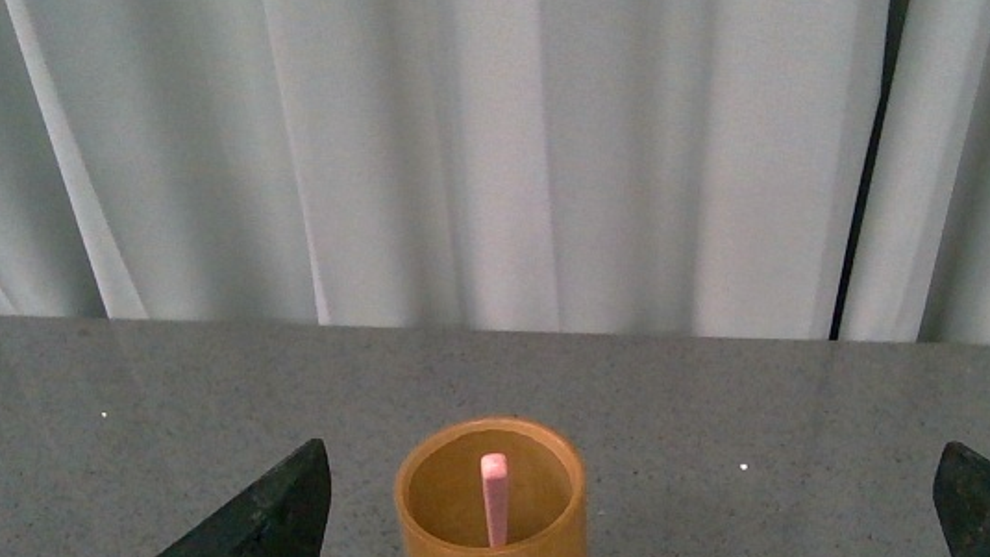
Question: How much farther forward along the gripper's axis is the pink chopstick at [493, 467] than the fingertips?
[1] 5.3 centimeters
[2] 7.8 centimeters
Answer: [2]

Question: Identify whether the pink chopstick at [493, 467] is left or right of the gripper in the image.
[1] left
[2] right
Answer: [1]

